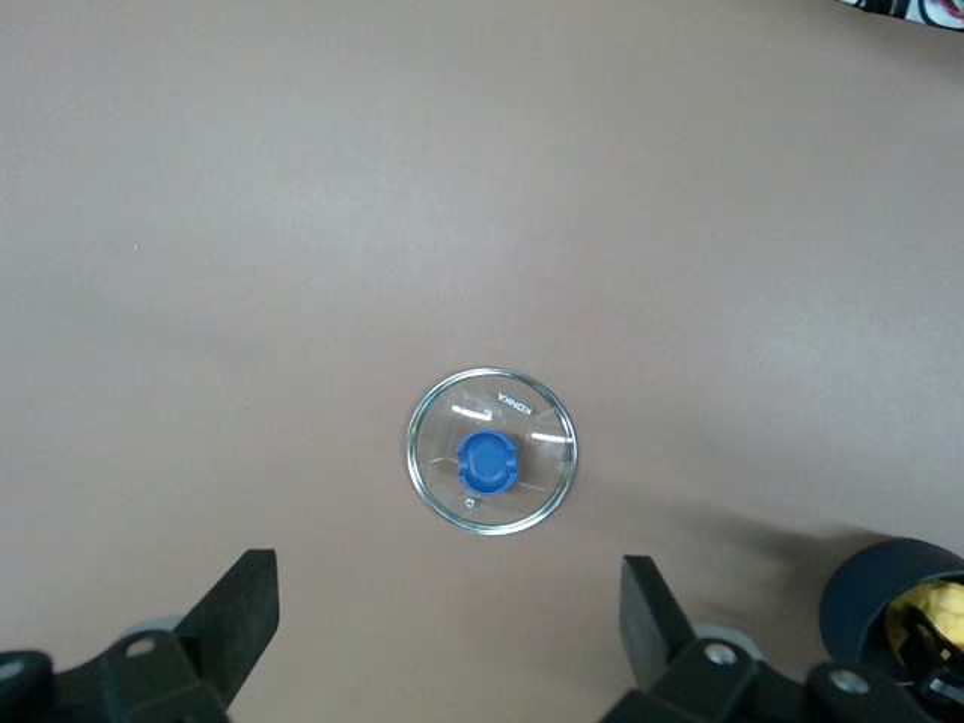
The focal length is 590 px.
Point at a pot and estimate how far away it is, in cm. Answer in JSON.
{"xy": [874, 589], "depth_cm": 51.9}
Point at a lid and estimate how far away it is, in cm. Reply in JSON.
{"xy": [493, 449], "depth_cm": 54.6}
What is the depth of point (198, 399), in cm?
62.2
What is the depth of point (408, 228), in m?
0.59
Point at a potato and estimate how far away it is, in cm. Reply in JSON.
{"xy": [942, 610], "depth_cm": 52.4}
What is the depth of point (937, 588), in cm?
53.4
